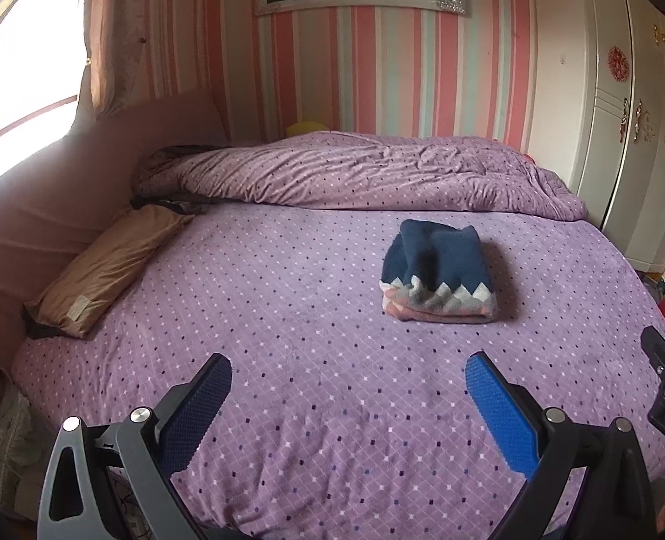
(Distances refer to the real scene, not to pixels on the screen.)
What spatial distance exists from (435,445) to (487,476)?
0.11 m

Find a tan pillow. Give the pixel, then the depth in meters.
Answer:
(109, 265), 0.711 meters

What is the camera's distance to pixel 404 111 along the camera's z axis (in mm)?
1606

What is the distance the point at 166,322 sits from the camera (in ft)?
1.96

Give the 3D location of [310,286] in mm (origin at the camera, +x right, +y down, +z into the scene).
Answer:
(-53, 41, 699)

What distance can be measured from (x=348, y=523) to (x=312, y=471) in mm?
101

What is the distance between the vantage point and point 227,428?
405 millimetres

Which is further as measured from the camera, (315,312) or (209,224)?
(209,224)

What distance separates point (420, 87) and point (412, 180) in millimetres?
1002

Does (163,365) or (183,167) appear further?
(183,167)

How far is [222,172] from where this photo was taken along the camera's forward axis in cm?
104.7

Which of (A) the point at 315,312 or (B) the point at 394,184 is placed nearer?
(A) the point at 315,312

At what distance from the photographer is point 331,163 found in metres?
1.04

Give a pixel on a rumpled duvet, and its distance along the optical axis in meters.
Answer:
[373, 173], 1.012 meters

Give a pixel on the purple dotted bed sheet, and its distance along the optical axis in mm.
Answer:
[299, 331], 580 mm

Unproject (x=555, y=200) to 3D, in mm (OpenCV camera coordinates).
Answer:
(974, -314, 957)

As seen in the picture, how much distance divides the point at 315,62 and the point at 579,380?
6.554ft

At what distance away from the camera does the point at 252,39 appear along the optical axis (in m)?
1.40

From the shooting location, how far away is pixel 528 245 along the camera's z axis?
31.16 inches

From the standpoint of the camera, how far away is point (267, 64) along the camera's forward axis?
151.3 cm
